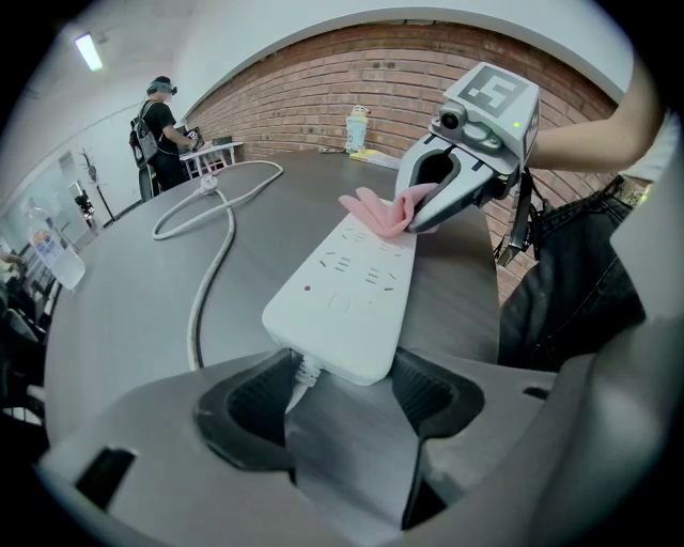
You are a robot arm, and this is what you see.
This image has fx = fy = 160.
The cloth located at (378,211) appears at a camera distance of 6.5 inches.
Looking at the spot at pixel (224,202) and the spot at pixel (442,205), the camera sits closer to the spot at pixel (442,205).
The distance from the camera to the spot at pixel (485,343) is 4.6 inches.
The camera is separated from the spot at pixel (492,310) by 5.6 inches.
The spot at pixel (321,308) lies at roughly 4.0 inches from the camera.
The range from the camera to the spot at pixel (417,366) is 2.5 inches.
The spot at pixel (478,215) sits 12.7 inches from the camera.
